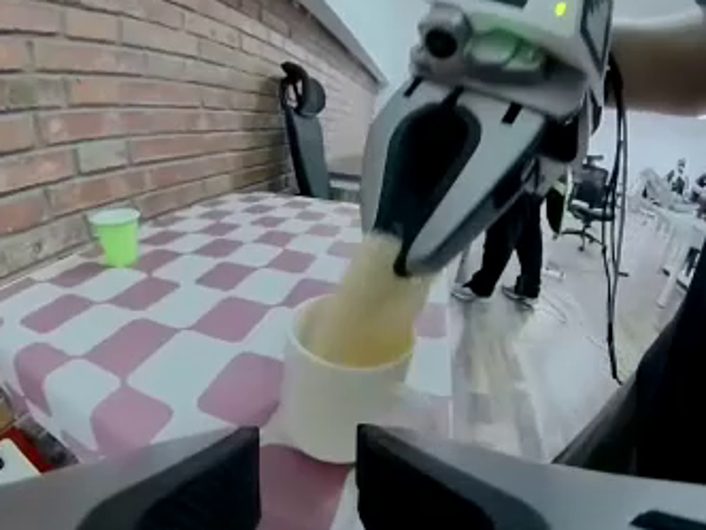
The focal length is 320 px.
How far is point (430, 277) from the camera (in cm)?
18.6
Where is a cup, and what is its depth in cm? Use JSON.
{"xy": [326, 399], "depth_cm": 18.2}
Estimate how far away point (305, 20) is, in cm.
119.8
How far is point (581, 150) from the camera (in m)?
0.14
